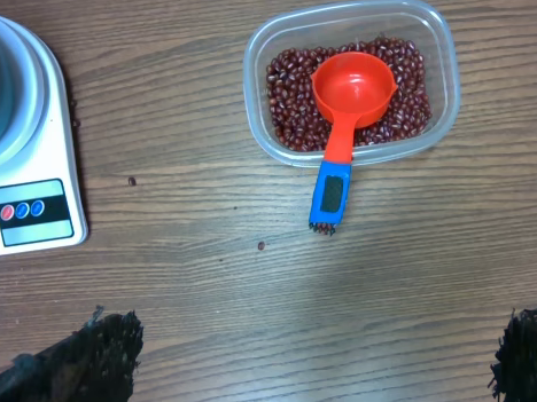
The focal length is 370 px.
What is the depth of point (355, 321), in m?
0.350
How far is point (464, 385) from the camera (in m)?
0.347
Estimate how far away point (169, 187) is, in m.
0.355
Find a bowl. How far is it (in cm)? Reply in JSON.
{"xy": [331, 24], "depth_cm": 28.9}
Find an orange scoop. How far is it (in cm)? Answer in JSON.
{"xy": [353, 84], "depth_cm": 31.4}
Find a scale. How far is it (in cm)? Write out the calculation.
Position in the image: (22, 215)
Edges: (23, 28), (23, 251)
Size in pixels = 251 - 28 = 223 px
Physical size: about 20.3 cm
Distance from the camera = focal length * physical size / size in pixels = 370 * 20.3 / 223 = 33.7 cm
